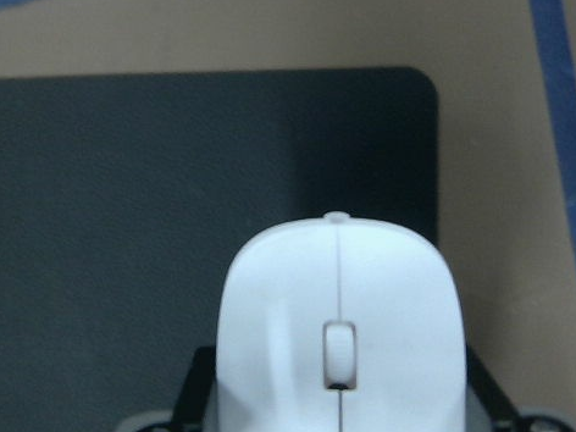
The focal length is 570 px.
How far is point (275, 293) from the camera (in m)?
0.128
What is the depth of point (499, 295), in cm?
19.1
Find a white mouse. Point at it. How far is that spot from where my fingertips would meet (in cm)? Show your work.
Where the fingertips would meet: at (332, 374), depth ≈ 16.0 cm
White mouse: at (341, 334), depth ≈ 12.6 cm
Forward = object depth − fingertip depth = 12.6 − 16.0 = -3.4 cm
Right of the fingertips ≈ -0.1 cm
Down from the fingertips ≈ -2.1 cm
Straight-line distance = √(forward² + right² + down²) = √((-3.4)² + (-0.1)² + (-2.1)²) = 4.0 cm
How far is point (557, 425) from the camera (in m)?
0.108
